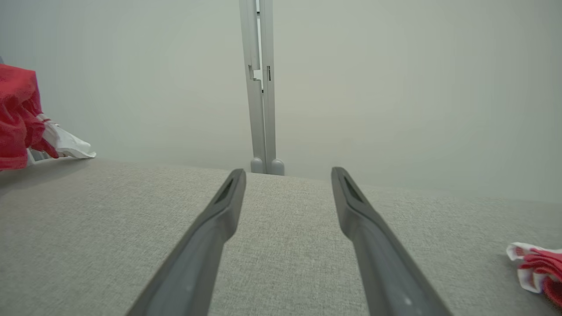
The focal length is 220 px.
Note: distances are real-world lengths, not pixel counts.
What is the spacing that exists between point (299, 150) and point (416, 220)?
40.7 centimetres

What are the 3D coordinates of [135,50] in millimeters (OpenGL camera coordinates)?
(-417, 309, -608)

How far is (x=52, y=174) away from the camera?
34.9cm

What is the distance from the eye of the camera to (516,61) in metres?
0.42

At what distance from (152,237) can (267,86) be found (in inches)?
17.80

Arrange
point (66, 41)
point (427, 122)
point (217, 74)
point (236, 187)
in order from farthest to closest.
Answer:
point (66, 41) > point (217, 74) > point (427, 122) > point (236, 187)

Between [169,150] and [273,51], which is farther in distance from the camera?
[169,150]

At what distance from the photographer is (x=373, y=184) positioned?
2.027ft

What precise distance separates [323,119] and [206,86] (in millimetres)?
339

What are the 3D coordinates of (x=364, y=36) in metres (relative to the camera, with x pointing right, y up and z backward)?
(0.184, 0.266, -0.468)

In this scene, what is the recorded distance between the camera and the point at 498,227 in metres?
0.23

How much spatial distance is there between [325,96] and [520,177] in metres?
0.53

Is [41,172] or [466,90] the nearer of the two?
[41,172]

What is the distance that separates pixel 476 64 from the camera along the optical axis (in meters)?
0.44

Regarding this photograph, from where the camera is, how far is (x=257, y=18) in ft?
1.65

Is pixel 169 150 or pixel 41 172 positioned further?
pixel 169 150

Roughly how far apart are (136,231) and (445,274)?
0.973 ft

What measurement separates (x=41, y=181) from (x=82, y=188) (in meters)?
0.10

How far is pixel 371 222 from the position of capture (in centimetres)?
7.8

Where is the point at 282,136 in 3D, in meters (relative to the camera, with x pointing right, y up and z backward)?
(0.006, 0.060, -0.621)

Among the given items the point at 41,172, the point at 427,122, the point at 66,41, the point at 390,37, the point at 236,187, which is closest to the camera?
the point at 236,187

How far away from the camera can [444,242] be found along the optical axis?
0.691ft

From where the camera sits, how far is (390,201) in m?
0.28
